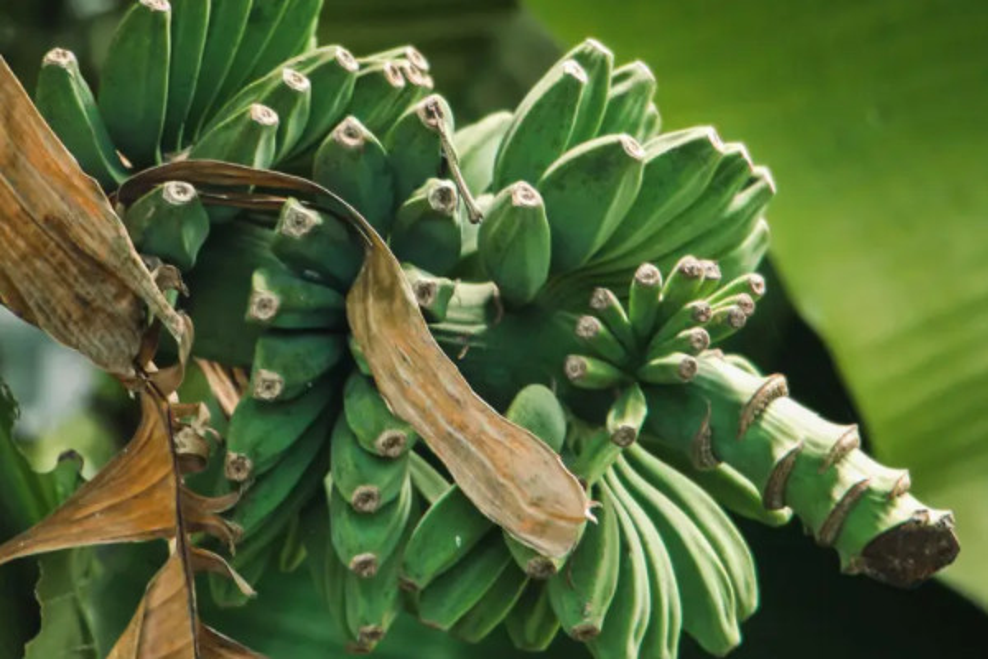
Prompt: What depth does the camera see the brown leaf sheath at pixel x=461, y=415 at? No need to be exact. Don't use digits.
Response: One hundred twenty-eight centimetres

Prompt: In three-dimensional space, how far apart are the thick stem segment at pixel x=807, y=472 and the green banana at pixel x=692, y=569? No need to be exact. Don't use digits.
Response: Fifteen centimetres

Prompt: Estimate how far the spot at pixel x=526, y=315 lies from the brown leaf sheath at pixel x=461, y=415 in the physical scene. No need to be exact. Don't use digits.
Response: Twenty centimetres

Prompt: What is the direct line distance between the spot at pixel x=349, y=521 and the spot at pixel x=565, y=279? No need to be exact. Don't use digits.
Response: Twenty-two centimetres

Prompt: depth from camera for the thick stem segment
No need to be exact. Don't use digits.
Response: One hundred thirty-seven centimetres

